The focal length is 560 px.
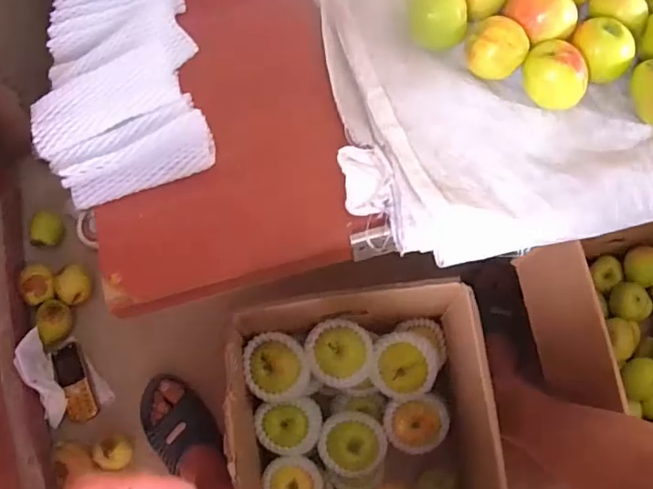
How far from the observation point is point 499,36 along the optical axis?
0.43 m

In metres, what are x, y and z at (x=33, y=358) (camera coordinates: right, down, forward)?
(-0.444, 0.165, 0.747)

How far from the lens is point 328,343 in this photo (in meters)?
0.65

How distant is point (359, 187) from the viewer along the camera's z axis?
1.384 feet

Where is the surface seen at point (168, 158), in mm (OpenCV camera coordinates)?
(-128, -69, 435)

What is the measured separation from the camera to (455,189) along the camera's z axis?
0.42 metres

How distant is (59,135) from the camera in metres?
0.41

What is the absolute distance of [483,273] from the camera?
0.80 metres

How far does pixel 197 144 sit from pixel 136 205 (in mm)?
73

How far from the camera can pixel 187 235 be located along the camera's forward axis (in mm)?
438

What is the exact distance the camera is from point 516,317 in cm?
76.2

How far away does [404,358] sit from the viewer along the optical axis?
65.0 centimetres

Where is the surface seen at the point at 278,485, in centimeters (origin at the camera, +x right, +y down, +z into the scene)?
(-6.5, 29.9, 65.2)
